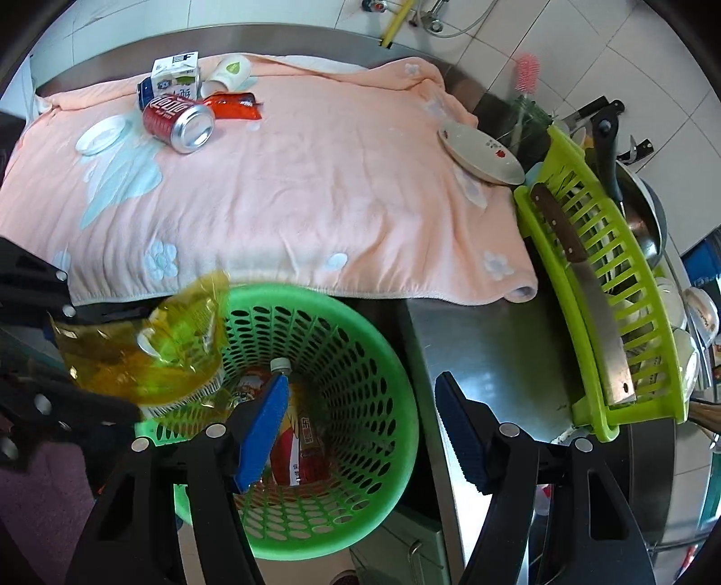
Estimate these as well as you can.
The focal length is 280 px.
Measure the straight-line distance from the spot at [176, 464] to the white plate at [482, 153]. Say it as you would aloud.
fifty-nine centimetres

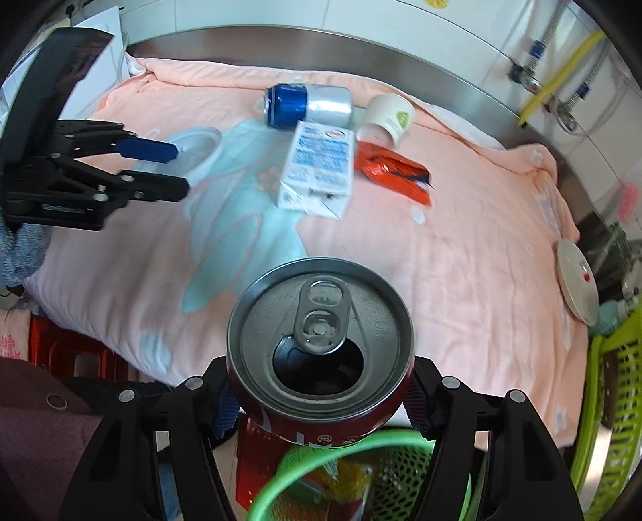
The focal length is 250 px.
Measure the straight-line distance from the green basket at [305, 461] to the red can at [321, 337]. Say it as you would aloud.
eighteen centimetres

